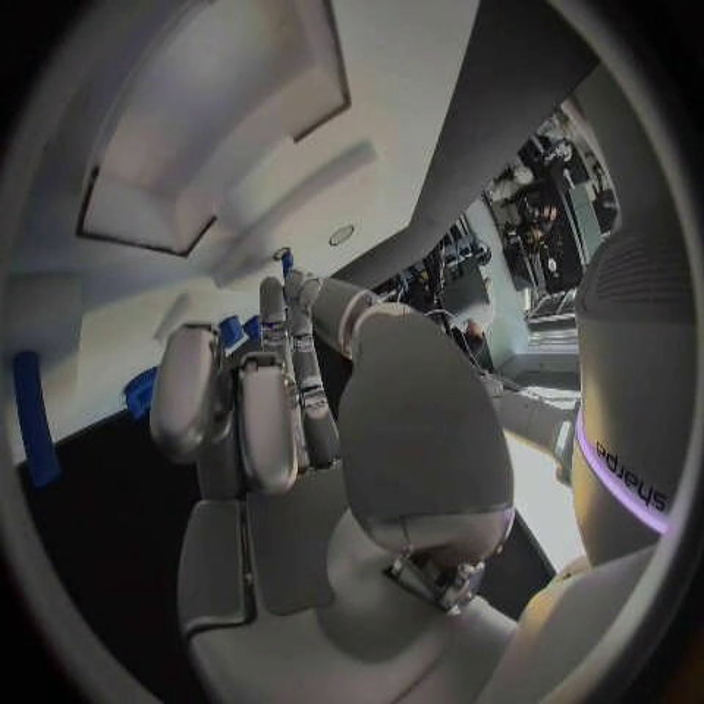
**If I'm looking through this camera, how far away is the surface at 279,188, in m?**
Depth: 0.072 m.

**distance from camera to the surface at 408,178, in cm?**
About 11.8 cm.

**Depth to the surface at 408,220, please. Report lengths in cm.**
20.6 cm or so.

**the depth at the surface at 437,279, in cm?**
Depth: 67.2 cm.

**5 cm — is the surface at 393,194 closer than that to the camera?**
No

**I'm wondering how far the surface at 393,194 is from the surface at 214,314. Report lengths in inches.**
About 6.2 in, straight-line.

